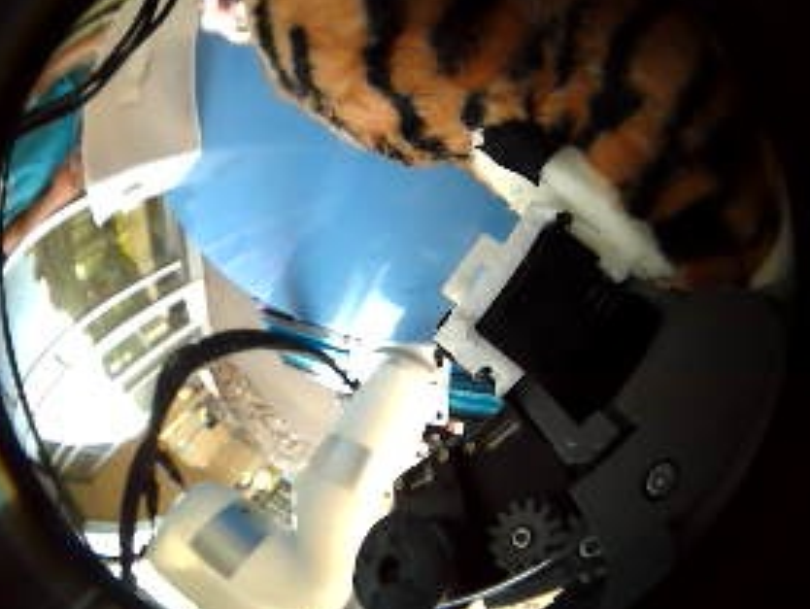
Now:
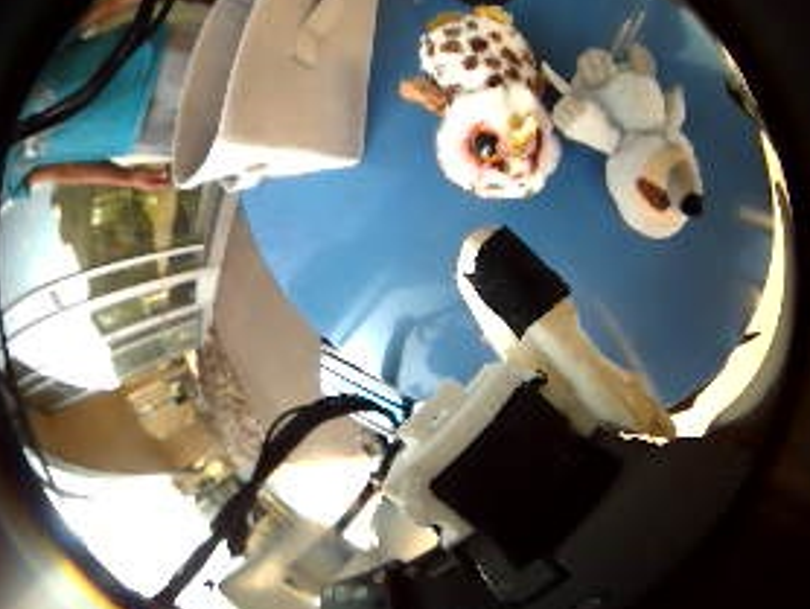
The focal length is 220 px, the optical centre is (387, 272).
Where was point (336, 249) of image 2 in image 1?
[211, 177]
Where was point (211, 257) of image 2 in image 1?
[191, 272]
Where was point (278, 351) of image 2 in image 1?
hidden
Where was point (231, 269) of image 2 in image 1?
[214, 278]
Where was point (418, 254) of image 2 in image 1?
[257, 136]
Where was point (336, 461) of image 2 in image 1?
hidden
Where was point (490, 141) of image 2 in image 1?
out of view
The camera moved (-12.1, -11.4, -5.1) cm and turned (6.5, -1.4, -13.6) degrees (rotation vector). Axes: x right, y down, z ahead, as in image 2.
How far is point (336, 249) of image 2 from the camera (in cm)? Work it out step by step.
Match in image 1: (211, 177)
Lens distortion: too large to triangulate
Depth ≈ 29.2 cm
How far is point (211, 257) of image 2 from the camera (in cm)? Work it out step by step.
Match in image 1: (191, 272)
Lens distortion: too large to triangulate
Depth ≈ 206.3 cm
